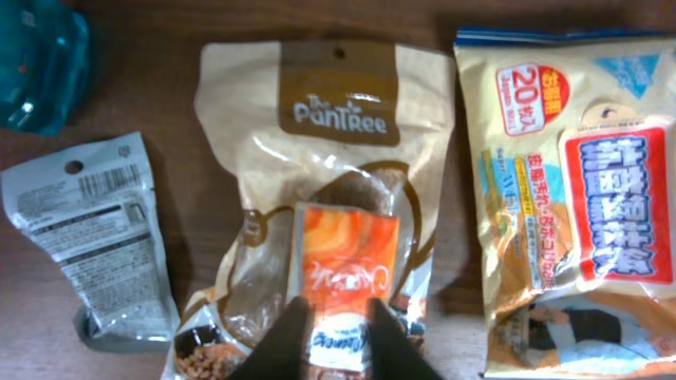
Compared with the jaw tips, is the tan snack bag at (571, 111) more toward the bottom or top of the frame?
top
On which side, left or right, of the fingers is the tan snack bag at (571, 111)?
right
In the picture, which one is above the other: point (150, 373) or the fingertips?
the fingertips
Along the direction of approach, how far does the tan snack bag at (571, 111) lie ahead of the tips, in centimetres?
11.7 centimetres
